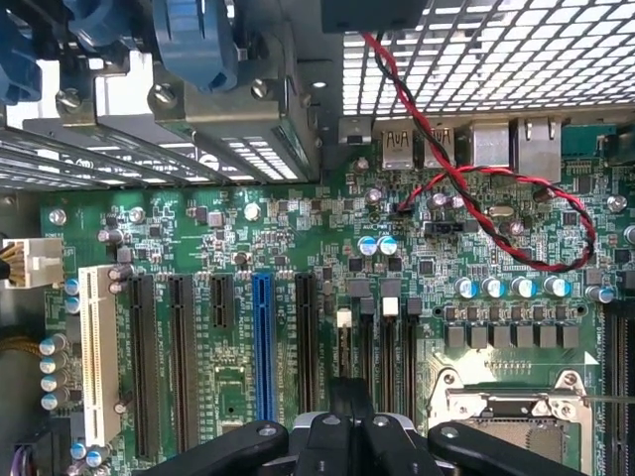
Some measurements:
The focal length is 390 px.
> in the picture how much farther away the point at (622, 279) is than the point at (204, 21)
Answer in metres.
0.112 meters, approximately.
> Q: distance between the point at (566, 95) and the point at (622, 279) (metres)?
Estimated: 0.098 meters.
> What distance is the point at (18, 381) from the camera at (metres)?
Depth: 0.189 meters.
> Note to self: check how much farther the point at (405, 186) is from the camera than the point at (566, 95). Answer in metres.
The point at (405, 186) sits 0.054 meters further back.
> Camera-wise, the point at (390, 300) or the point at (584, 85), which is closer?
The point at (584, 85) is nearer.
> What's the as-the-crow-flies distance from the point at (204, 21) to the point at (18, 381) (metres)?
Roughly 0.206 meters in a straight line.
